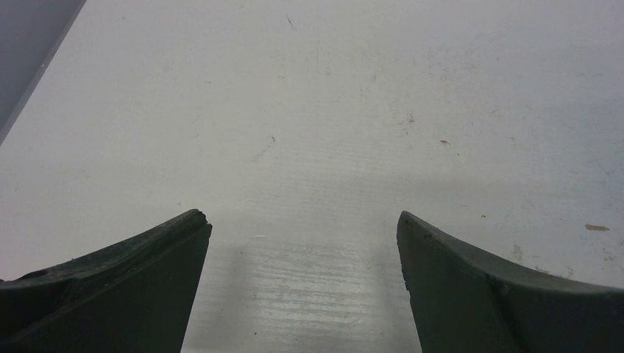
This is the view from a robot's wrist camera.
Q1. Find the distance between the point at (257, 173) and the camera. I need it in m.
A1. About 0.207 meters

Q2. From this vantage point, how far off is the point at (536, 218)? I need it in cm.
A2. About 18.7 centimeters

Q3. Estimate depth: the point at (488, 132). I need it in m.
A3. About 0.215 meters

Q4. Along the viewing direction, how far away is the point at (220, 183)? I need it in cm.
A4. About 20.5 centimeters

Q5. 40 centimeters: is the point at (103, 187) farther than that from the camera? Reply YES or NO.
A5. NO

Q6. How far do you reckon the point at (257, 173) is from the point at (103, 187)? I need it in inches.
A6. About 4.0 inches

